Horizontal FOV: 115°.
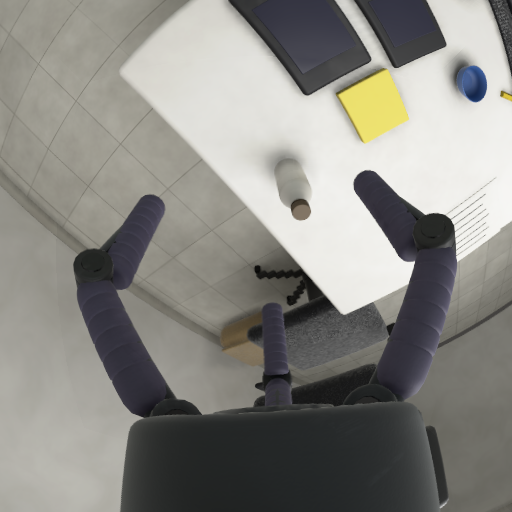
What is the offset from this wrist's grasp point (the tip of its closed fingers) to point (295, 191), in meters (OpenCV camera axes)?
(0.050, -0.080, 0.210)

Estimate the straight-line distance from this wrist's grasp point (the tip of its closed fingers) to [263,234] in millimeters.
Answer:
1344

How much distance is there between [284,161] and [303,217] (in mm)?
130

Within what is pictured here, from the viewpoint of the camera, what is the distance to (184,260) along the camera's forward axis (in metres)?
1.59

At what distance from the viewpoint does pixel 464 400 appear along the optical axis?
2195 millimetres

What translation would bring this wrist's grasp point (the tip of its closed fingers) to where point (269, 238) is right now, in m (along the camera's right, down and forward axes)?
(0.075, -0.094, 1.359)

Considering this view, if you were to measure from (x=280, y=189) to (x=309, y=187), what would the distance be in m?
0.04

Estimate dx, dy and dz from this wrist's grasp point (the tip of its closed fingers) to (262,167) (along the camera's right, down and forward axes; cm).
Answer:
(0.7, -14.5, 29.5)

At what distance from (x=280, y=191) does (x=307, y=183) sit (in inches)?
1.61

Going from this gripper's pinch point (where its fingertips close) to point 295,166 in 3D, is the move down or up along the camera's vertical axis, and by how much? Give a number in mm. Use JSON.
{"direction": "up", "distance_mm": 134}

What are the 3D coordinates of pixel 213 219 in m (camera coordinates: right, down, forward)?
(-0.236, -0.202, 1.388)

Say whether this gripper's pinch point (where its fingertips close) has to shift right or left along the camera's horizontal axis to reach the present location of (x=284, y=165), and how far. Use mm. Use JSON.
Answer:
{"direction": "right", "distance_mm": 42}

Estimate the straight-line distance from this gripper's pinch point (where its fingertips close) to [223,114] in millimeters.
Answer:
319

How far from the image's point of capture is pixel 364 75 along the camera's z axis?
12.12 inches

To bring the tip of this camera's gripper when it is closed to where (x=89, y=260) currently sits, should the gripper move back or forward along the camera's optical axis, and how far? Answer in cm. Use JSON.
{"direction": "back", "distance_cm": 6.1}

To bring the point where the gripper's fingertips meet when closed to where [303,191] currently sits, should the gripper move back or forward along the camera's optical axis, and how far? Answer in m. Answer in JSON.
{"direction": "forward", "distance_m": 0.211}

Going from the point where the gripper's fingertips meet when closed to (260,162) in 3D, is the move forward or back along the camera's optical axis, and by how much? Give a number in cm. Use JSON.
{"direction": "forward", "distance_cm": 28.8}

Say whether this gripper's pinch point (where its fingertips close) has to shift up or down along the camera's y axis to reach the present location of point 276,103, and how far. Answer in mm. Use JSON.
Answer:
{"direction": "up", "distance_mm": 230}

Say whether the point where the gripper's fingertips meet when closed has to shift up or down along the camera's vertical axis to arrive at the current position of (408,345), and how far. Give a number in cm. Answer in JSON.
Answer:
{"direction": "down", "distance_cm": 3.0}

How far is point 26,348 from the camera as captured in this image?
2.831 ft
